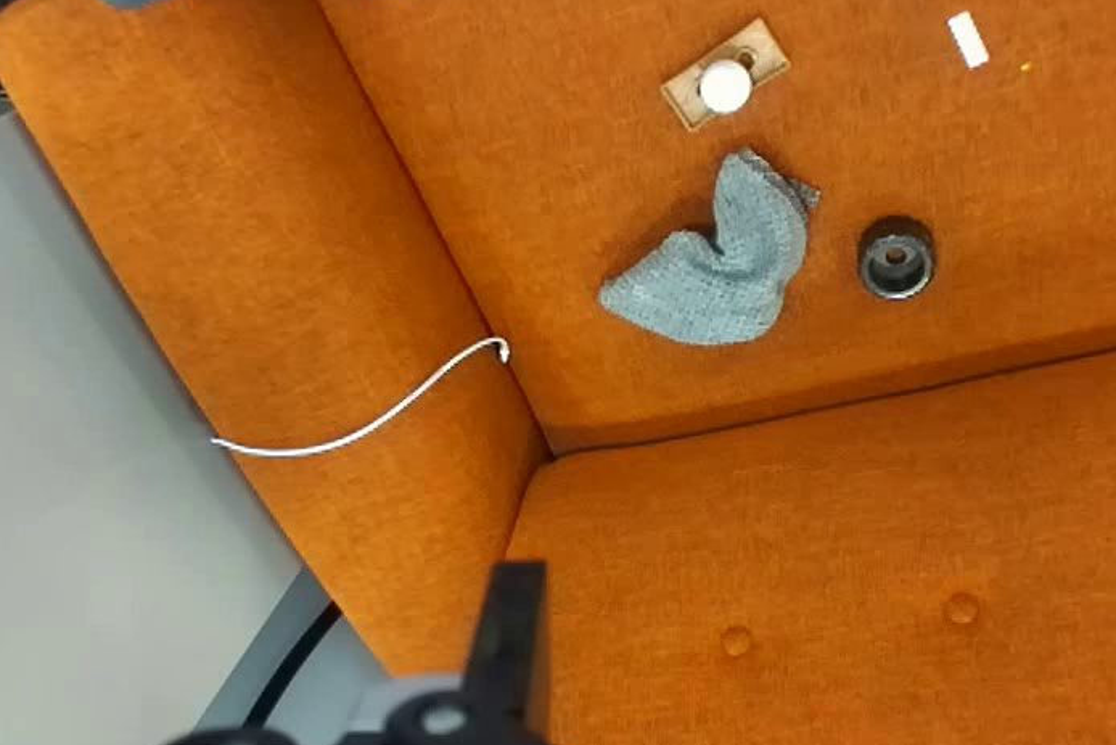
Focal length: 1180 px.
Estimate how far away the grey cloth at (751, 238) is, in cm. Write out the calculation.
Actual size ≈ 16.5 cm
Edge pixels: (660, 335), (802, 185)
Apparent size = √((802 − 660)² + (335 − 185)²) = 207 px
Depth = focal length × actual size ÷ apparent size = 1180 × 16.5 ÷ 207 = 94.1 cm
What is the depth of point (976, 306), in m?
0.98
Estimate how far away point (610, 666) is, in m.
0.95
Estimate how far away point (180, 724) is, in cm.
99.8
